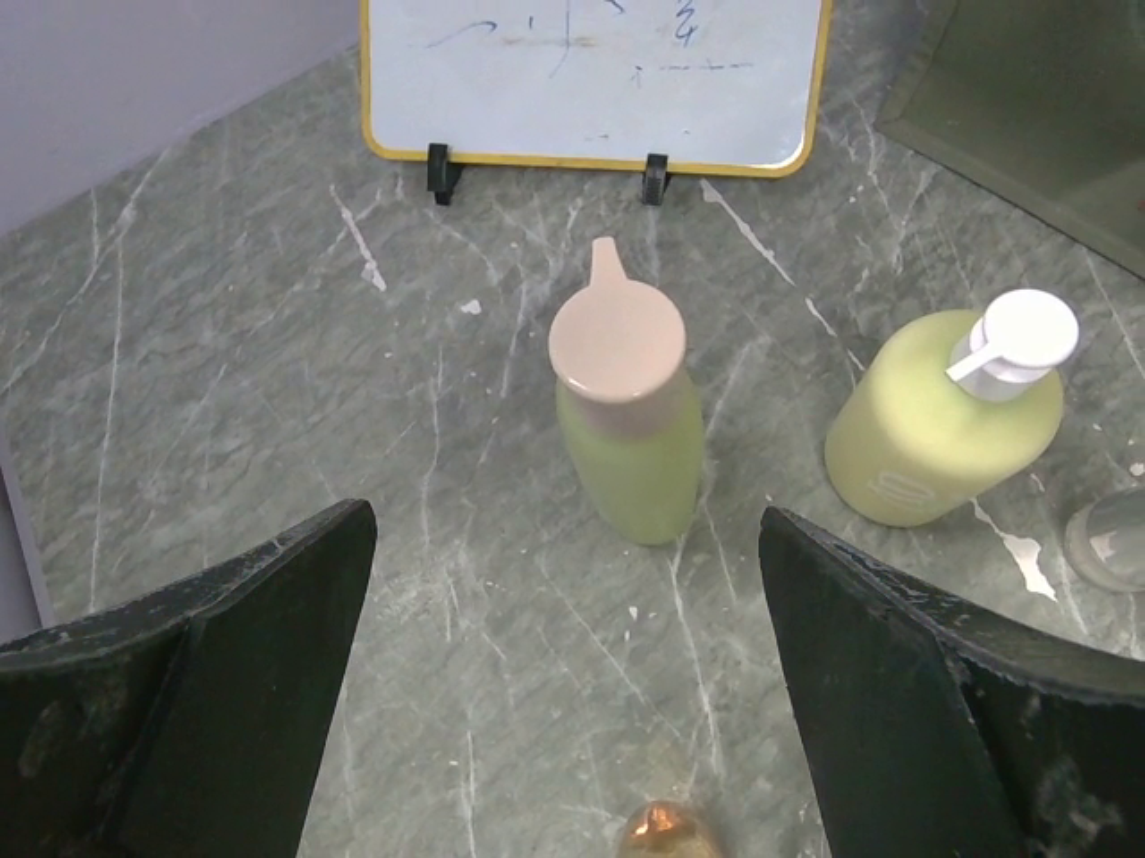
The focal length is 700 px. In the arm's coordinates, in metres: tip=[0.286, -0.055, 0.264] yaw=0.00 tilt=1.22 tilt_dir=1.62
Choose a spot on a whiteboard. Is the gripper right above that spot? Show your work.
Whiteboard: pixel (598, 84)
Where the gripper would land: (638, 626)
Gap right in the picture: about -0.014 m
Gap up in the picture: about 0.332 m
Picture right, in the arm's axes = (cos(yaw), sin(yaw)) = (cos(0.00), sin(0.00)) = (1.000, 0.000)
Picture up, in the arm's axes = (-sin(yaw), cos(yaw)) = (0.000, 1.000)
Move = gap right * picture right + gap up * picture up = -0.014 * (1.000, 0.000) + 0.332 * (0.000, 1.000) = (-0.014, 0.332) m
Target = tip + move = (0.286, -0.055) + (-0.014, 0.332) = (0.272, 0.277) m
Distance to move = sqrt((-0.014)^2 + 0.332^2) = 0.332 m
Lined up (within 0.02 m)? 0.332 >= 0.02, so no
